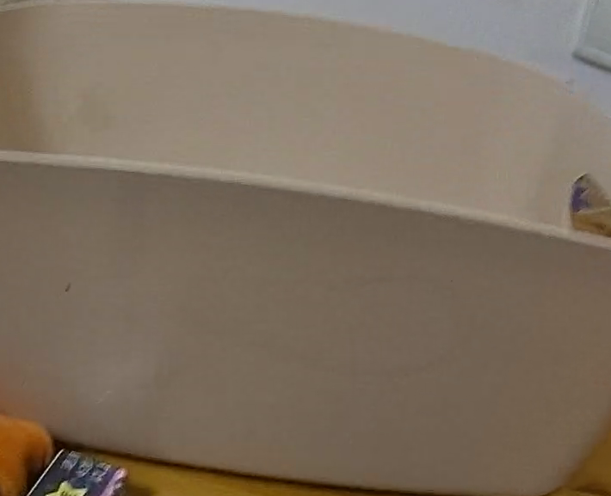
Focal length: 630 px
Query: Which is the more distant of the point at (505,138) and the point at (198,248)?
[A] the point at (505,138) [B] the point at (198,248)
Result: A
Query: Compute the depth of the point at (526,254) in camera coordinates.
[A] 0.105 metres [B] 0.149 metres [C] 0.051 metres [D] 0.073 metres
Result: B
Query: For this photo, is the point at (67,218) or the point at (315,36) closer to the camera?
[A] the point at (315,36) [B] the point at (67,218)
Result: B
Query: What distance is the point at (314,123) from the camera at?
[A] 0.110 metres [B] 0.062 metres [C] 0.343 metres [D] 0.194 metres
Result: C
Query: Estimate the camera's range to the point at (86,104).
[A] 0.334 metres [B] 0.190 metres
Result: A
Query: Estimate how far the point at (86,104) lies from the point at (505,138) in the physical scene.
[A] 0.225 metres [B] 0.397 metres
Result: A
Query: In the actual world, the point at (314,123) is how far from the point at (526,254)?
[A] 0.071 metres [B] 0.210 metres [C] 0.102 metres [D] 0.146 metres
Result: B
